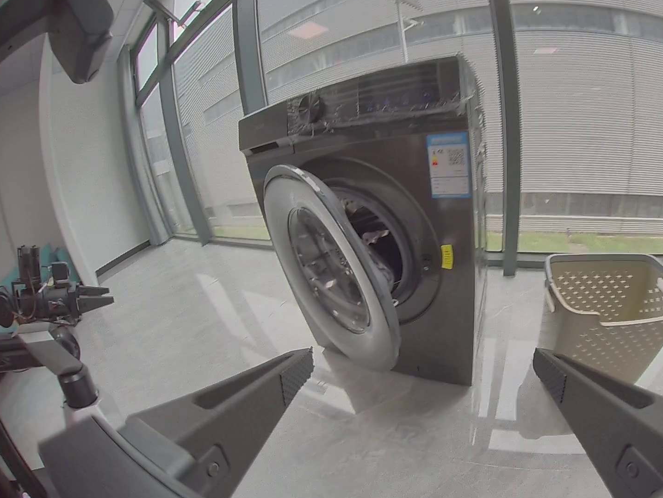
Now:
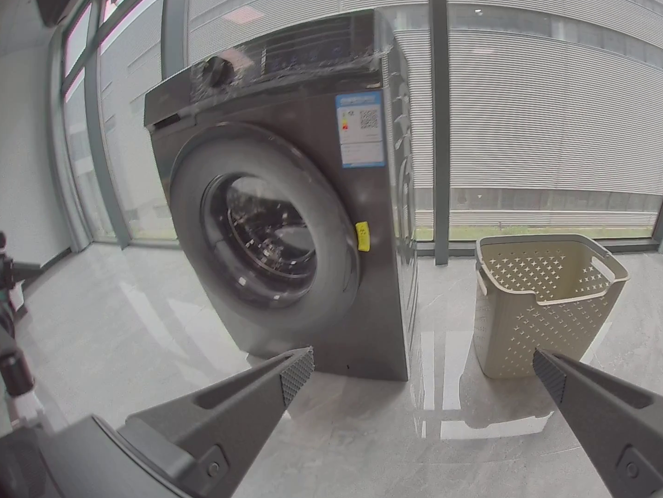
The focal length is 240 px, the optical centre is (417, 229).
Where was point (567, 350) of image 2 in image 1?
[625, 371]
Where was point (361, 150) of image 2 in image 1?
[449, 184]
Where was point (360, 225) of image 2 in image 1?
[444, 247]
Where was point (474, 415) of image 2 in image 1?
[529, 425]
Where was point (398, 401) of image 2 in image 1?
[460, 404]
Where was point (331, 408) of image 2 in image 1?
[397, 404]
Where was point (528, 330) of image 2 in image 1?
[590, 348]
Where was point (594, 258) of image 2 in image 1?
[660, 279]
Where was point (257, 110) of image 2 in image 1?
[353, 145]
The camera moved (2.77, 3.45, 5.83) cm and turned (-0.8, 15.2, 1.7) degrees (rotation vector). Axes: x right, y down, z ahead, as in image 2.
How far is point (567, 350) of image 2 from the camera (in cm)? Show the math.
In image 1: (625, 371)
Lens distortion: too large to triangulate
Depth by eye ≈ 55.8 cm
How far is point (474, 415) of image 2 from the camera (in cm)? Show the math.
In image 1: (529, 425)
Lens distortion: too large to triangulate
Depth by eye ≈ 52.3 cm
